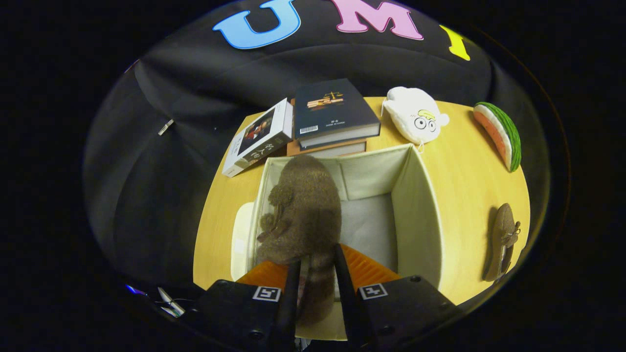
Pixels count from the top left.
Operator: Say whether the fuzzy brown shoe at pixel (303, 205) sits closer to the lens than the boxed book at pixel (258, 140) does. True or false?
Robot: True
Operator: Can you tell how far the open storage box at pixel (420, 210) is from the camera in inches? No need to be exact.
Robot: 6
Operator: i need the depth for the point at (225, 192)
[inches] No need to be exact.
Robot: 17
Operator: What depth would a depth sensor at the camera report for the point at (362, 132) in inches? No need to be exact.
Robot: 11
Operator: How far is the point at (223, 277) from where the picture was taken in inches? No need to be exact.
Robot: 12
